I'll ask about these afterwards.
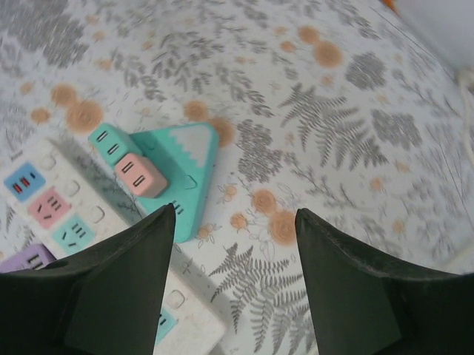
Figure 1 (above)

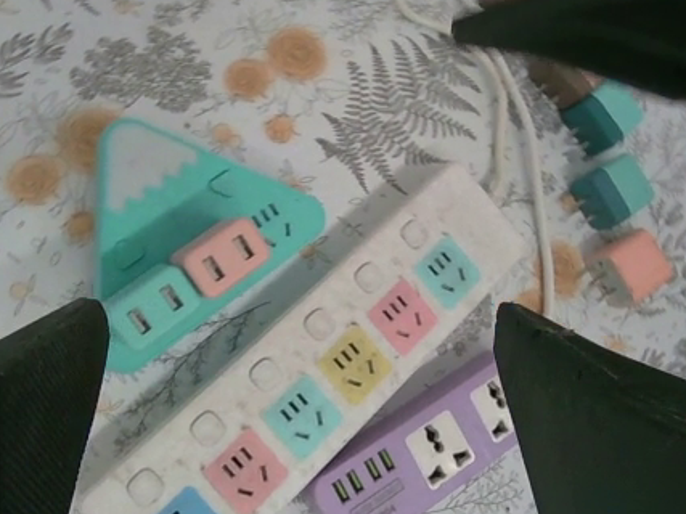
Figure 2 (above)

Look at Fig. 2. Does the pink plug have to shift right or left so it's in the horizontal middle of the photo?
Right
